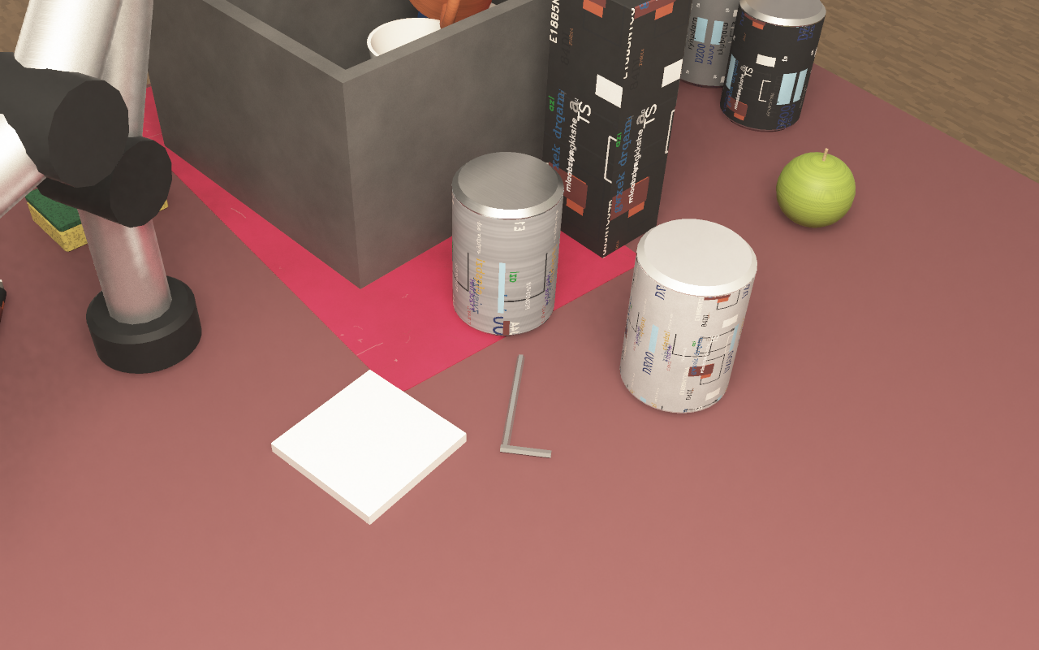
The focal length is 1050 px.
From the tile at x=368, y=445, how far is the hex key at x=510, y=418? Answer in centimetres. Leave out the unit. 9.3
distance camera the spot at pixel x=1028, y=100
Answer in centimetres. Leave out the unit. 272.1
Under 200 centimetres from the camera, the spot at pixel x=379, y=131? Yes.
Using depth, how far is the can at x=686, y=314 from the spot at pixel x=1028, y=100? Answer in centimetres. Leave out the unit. 249.2
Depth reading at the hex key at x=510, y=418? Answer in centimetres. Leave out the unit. 67.6
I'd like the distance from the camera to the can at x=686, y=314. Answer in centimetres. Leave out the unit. 62.8
